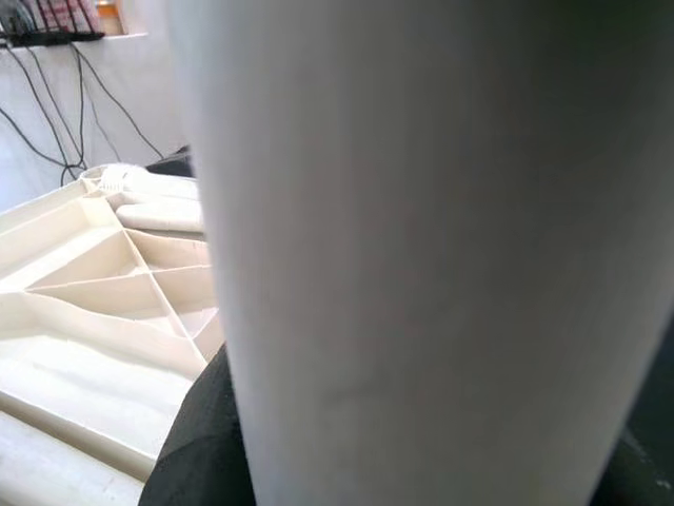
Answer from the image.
the spot at pixel (262, 389) distance from lens	6 cm
the spot at pixel (587, 402) depth from viewpoint	6 cm
viewer distance to the leg at (421, 242)	5 cm
distance camera to the spot at pixel (394, 280)	5 cm
range to the spot at pixel (225, 401)	7 cm
